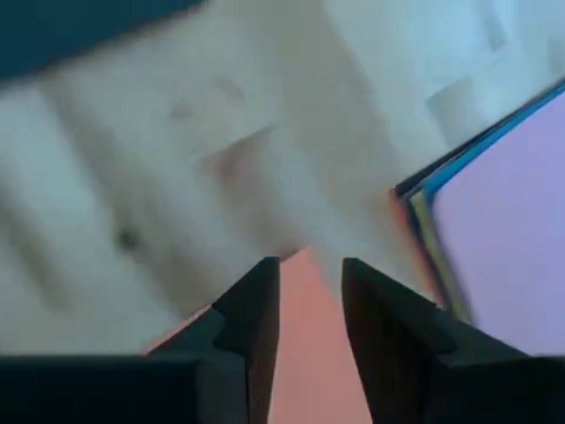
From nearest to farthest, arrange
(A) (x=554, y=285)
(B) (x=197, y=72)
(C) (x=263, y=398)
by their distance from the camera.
(C) (x=263, y=398)
(B) (x=197, y=72)
(A) (x=554, y=285)

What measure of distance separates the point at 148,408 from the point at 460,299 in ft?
0.664

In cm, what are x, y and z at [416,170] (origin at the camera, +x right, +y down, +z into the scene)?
(7.1, -2.2, 20.3)

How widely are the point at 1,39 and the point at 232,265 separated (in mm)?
114

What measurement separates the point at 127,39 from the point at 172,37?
0.017m

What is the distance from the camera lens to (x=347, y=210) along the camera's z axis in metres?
0.183

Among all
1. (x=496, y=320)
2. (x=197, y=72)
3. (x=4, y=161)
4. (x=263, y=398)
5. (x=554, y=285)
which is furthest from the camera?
(x=554, y=285)

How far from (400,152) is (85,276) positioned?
156mm

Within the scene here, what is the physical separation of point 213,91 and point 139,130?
0.035 metres

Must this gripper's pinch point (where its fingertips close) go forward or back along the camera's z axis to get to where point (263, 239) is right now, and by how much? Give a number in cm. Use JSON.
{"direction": "forward", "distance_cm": 5.5}

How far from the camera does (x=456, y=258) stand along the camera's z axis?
8.01 inches

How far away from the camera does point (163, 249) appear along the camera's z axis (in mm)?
147

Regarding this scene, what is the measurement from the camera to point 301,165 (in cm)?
17.4

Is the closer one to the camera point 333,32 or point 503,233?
point 333,32

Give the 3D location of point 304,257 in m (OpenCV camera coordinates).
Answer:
(0.010, 0.020, 0.172)

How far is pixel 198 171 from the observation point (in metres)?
0.155

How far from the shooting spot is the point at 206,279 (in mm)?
153

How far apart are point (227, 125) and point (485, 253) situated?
15.9cm

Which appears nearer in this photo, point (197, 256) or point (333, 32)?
point (197, 256)

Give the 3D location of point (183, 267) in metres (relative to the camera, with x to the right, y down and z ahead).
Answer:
(-0.039, 0.022, 0.150)

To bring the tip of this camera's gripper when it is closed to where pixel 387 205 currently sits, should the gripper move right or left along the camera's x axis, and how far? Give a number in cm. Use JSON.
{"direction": "right", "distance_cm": 4.3}

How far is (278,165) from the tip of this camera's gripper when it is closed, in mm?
73

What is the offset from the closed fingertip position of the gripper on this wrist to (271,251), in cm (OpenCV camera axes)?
(-1.5, -0.2, 5.7)

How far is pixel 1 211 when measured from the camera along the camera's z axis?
12.6cm

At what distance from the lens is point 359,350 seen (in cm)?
9.2

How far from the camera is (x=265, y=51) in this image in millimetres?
170
